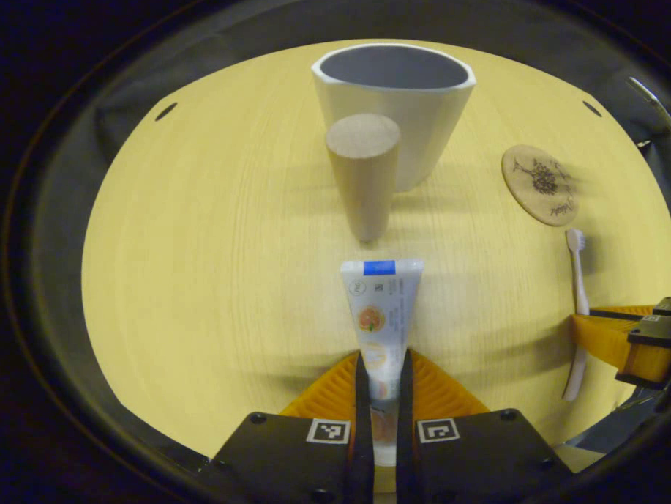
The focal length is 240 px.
**Give me the range from the camera to the surface at column 527, row 248. I need it in cm.**
14

**Depth reading at the surface at column 207, row 272, in cm?**
19

**In terms of distance from the camera, does the surface at column 358, row 423 exceed the surface at column 287, row 245? Answer yes or no.**
No

